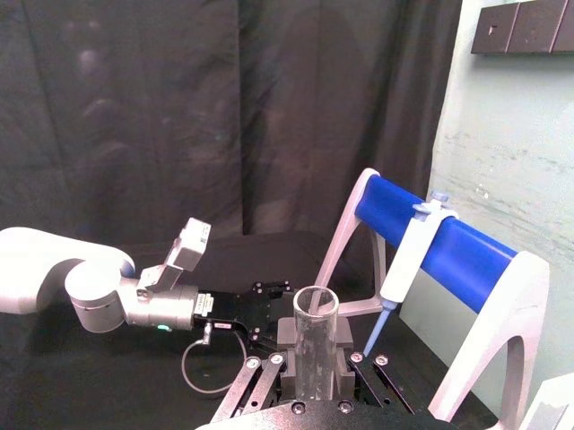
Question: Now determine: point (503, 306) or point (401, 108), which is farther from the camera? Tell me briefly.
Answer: Point (401, 108) is further away.

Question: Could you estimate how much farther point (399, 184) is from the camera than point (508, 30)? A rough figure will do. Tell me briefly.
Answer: Roughly 25 cm farther from the camera.

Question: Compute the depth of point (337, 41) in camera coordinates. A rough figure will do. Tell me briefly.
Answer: The depth is 78 cm.

